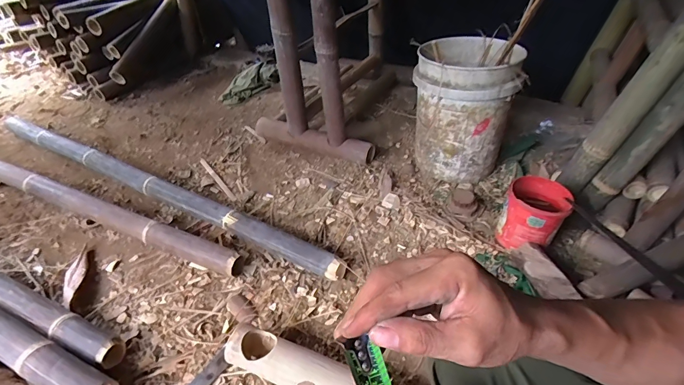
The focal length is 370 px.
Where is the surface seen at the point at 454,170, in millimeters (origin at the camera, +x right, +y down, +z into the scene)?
(351, -70, 1163)

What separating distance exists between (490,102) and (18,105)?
6.906 feet

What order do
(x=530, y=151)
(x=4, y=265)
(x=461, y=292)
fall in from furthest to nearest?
(x=530, y=151) > (x=4, y=265) > (x=461, y=292)

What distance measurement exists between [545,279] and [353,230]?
1.577 ft

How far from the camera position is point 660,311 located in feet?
1.050

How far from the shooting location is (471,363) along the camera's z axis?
0.230 m

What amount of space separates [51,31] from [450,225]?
6.809ft

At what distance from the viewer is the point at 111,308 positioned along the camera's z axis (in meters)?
0.859

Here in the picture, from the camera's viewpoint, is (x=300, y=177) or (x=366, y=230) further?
(x=300, y=177)

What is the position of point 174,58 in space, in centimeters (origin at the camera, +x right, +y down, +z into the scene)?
(-86.7, -69.2, 193.2)

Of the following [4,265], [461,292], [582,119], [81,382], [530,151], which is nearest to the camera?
[461,292]

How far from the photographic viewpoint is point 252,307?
86.2 centimetres

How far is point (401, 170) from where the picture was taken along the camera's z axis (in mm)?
1270

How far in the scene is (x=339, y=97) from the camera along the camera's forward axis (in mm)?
1165

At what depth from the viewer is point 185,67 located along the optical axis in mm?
1992

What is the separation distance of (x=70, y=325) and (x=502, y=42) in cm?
129.0

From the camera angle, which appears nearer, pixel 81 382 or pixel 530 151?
pixel 81 382

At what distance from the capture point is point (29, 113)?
1719 millimetres

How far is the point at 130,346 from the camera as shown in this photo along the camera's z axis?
0.780m

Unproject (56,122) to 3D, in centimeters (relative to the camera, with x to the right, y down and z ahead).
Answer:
(-125.9, -31.0, 165.2)

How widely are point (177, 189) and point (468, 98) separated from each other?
877 millimetres

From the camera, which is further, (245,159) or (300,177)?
(245,159)

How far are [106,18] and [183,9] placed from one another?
1.114 feet
